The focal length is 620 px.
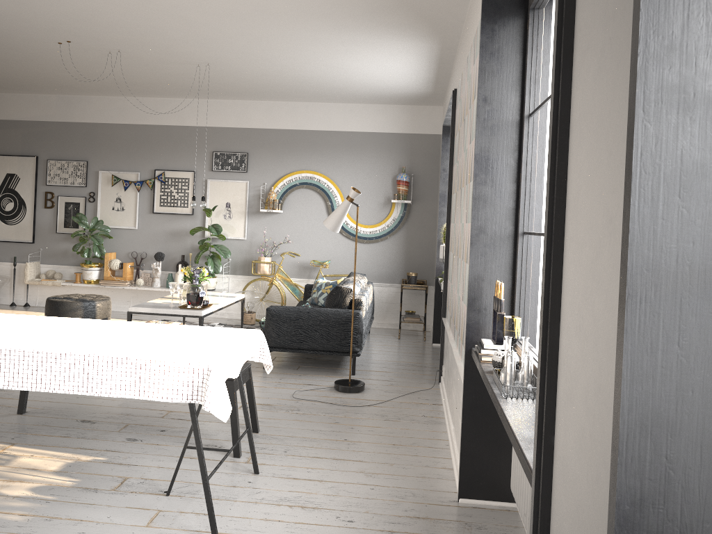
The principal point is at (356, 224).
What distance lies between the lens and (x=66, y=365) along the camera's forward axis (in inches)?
106

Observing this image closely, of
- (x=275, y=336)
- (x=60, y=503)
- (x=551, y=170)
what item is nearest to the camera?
(x=551, y=170)

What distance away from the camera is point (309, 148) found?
27.4 ft

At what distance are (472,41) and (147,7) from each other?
2541 mm

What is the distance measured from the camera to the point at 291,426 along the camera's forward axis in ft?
13.7

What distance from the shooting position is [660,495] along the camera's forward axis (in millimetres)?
853

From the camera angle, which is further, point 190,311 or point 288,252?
point 288,252

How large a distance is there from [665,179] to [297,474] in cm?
302

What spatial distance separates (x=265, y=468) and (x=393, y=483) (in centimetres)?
73

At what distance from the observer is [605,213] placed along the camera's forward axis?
108 centimetres

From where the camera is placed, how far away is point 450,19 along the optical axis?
472cm

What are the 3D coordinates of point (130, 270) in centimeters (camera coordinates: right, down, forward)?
(-309, 62, 842)

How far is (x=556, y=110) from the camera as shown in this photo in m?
1.37

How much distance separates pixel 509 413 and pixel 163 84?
672 cm

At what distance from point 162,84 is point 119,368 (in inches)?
224

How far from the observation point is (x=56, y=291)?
8.69m

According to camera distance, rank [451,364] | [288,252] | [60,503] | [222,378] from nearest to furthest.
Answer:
[222,378]
[60,503]
[451,364]
[288,252]

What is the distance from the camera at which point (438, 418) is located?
4514 mm

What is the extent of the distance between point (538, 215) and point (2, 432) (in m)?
3.46

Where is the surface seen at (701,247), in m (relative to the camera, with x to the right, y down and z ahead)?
(0.48, 0.03, 0.85)

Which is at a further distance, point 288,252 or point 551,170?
point 288,252

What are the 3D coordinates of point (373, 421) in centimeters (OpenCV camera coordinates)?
(12, 139, 438)

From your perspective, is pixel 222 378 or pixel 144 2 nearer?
pixel 222 378
